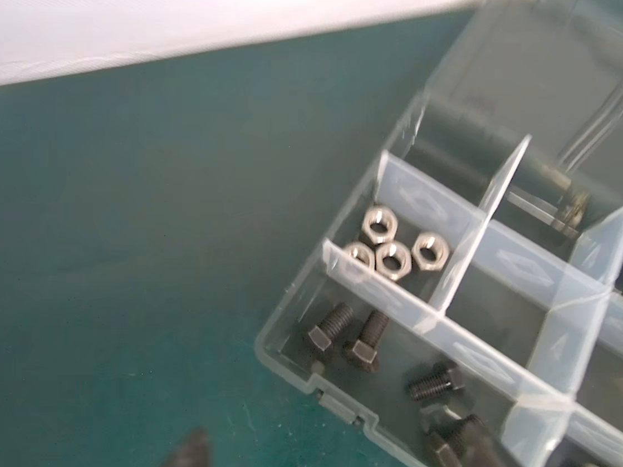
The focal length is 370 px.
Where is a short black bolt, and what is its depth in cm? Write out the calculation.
Pixel: (362, 354)
Opposite edges: (356, 365), (389, 320)
Apparent size = √((389 − 356)² + (365 − 320)²) = 56 px
True size ≈ 3.5 cm
Distance = focal length × true size ÷ apparent size = 370 × 3.5 ÷ 56 = 23.1 cm
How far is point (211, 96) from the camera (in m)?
0.303
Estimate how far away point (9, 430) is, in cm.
21.8
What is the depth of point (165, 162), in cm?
28.1
